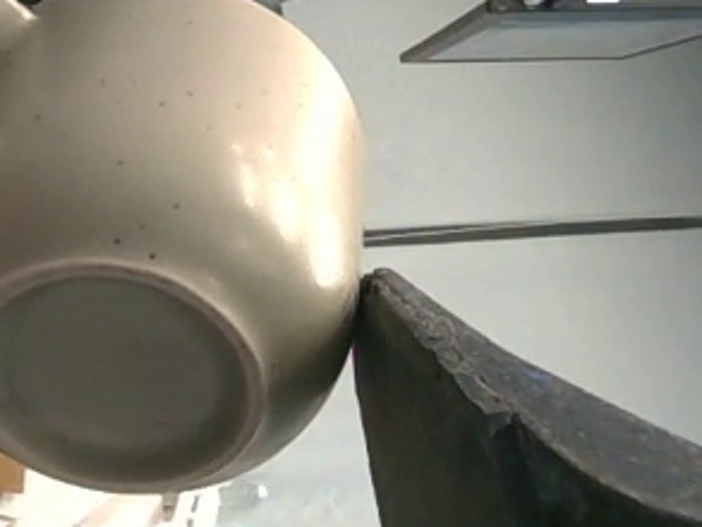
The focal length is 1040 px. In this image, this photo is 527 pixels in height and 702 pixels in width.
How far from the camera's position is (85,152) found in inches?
4.73

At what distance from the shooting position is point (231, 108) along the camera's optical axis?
0.426 feet

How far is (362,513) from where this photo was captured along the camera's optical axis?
2.79 meters

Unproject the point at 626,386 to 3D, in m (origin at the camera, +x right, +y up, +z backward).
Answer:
(0.737, -0.330, -3.109)

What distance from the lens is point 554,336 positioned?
3164mm

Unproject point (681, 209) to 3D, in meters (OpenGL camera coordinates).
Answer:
(0.990, 0.177, -3.425)

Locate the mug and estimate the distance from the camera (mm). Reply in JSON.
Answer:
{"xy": [144, 226], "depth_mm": 118}

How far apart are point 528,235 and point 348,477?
969mm

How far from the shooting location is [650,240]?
3.36 metres

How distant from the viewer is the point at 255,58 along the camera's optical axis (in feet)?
0.45

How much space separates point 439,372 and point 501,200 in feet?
10.77

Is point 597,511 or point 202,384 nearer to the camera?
point 597,511

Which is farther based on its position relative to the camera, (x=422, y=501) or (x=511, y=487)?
(x=422, y=501)

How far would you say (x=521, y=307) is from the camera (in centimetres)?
319.7

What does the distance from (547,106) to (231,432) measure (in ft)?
11.59

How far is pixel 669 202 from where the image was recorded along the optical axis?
3433 mm

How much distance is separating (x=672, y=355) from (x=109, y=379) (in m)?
3.19

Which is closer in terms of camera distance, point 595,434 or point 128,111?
point 595,434
